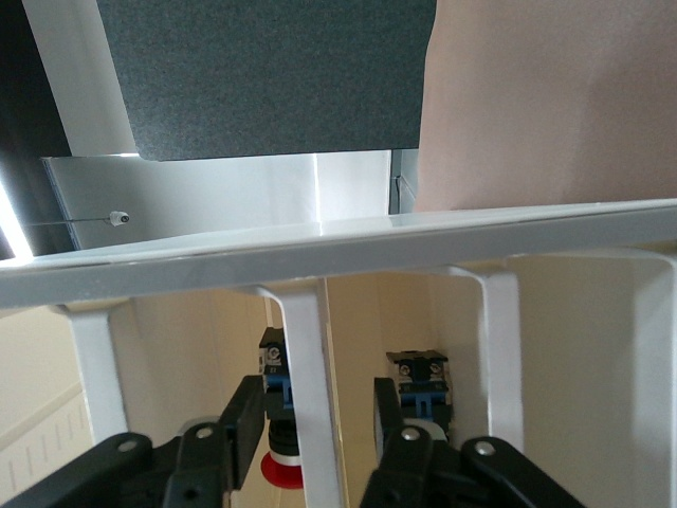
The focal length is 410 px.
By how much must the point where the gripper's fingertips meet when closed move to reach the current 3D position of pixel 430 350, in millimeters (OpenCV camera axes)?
(62, -8, 76)

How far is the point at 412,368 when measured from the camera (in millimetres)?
222

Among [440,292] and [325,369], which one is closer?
[325,369]

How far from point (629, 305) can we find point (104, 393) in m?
0.199

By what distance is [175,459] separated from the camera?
0.110 metres

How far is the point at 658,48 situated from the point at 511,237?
136 millimetres

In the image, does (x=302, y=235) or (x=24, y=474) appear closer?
(x=302, y=235)

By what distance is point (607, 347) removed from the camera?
0.604 ft

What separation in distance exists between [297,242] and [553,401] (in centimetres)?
20.4

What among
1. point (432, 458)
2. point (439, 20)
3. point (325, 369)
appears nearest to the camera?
point (432, 458)

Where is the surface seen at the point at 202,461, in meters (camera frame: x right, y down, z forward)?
(-0.036, 0.052, 0.105)

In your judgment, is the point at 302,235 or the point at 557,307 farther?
the point at 557,307

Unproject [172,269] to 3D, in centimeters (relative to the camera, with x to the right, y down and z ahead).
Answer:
(-4.9, 0.3, 11.9)

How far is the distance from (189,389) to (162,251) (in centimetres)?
9.4

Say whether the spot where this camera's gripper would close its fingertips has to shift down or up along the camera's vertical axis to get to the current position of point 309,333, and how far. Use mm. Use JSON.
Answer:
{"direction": "up", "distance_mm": 38}

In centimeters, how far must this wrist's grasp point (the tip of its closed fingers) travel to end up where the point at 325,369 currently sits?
3.8

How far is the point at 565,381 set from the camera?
8.83 inches

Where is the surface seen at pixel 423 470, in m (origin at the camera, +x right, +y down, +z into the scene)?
(0.020, 0.051, 0.099)

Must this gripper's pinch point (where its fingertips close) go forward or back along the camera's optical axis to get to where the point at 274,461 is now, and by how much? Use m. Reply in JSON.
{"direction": "forward", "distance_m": 0.049}

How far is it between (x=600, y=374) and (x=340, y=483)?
134 millimetres

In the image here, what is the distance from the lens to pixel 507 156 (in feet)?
1.052

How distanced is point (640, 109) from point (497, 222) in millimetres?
128

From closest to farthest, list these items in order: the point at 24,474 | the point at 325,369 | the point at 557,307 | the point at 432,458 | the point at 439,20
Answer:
the point at 432,458 < the point at 325,369 < the point at 24,474 < the point at 557,307 < the point at 439,20

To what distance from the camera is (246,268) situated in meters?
0.120

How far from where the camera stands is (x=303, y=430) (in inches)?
5.43

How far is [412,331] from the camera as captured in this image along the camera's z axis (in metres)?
0.256

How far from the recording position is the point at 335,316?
0.971 ft
